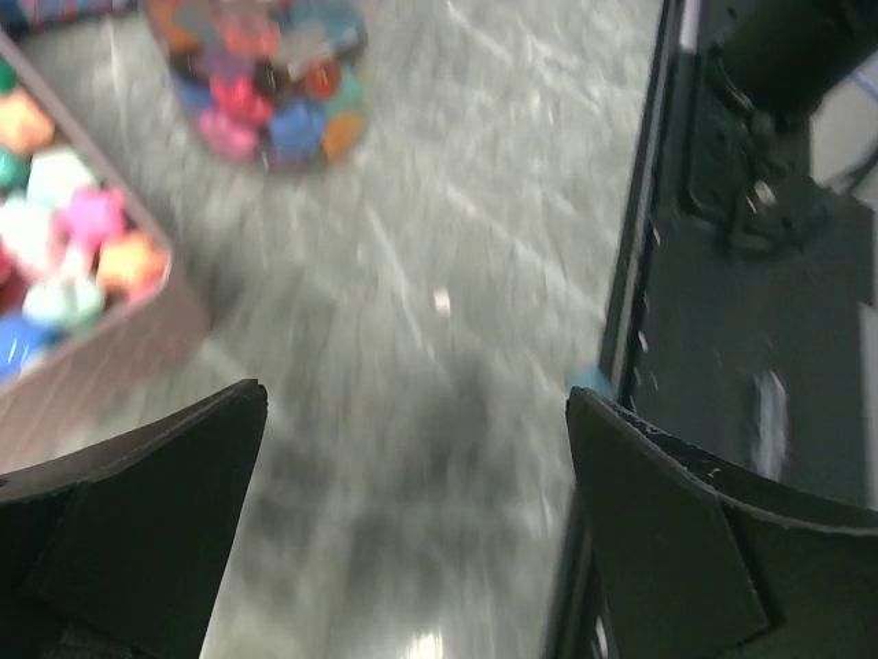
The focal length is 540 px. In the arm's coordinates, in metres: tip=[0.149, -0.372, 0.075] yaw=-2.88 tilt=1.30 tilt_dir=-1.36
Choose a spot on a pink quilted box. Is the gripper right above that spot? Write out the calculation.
Pink quilted box: pixel (147, 332)
Where the gripper would land: (393, 443)
Offset right in the image ≈ -0.084 m
Offset up in the image ≈ 0.023 m
Image right, in the arm's axes = (cos(yaw), sin(yaw)) = (cos(-2.88), sin(-2.88)) = (-0.966, -0.259)
Image up, in the arm's axes = (-sin(yaw), cos(yaw)) = (0.259, -0.966)
Move = offset right × image right + offset up × image up = -0.084 × (-0.966, -0.259) + 0.023 × (0.259, -0.966) = (0.087, 0.000) m
New position = tip + move = (0.149, -0.372) + (0.087, 0.000) = (0.236, -0.372) m
Length of the move = √(0.087² + 0.000²) = 0.087 m
Lined up (within 0.02 m)? 0.087 ≥ 0.02, so no
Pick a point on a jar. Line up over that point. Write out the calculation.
Jar: pixel (266, 72)
Where the gripper would land: (393, 443)
Offset right in the image ≈ -0.056 m
Offset up in the image ≈ 0.113 m
Image right, in the arm's axes = (cos(yaw), sin(yaw)) = (cos(-2.88), sin(-2.88)) = (-0.966, -0.259)
Image up, in the arm's axes = (-sin(yaw), cos(yaw)) = (0.259, -0.966)
Move = offset right × image right + offset up × image up = -0.056 × (-0.966, -0.259) + 0.113 × (0.259, -0.966) = (0.083, -0.095) m
New position = tip + move = (0.149, -0.372) + (0.083, -0.095) = (0.232, -0.467) m
Length of the move = √(0.083² + (-0.095)²) = 0.126 m
Lined up to begin with (within 0.02 m)? 0.126 ≥ 0.02, so no
